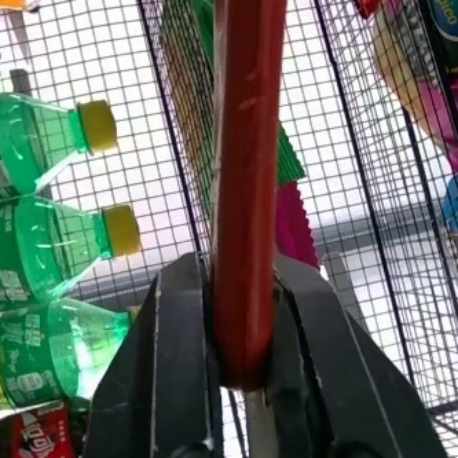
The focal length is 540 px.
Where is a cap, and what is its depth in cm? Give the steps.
Pixel: (99, 127)
Edge pixels: (91, 102), (107, 149)
Span in the image = sqrt((107 - 91)^2 + (149 - 102)^2) = 50 px
True span: about 2.9 cm
Depth = focal length * true span / span in the image = 540 * 2.9 / 50 = 31.3 cm
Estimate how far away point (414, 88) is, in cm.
31.3
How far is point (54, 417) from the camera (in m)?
0.302
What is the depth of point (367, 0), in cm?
33.6
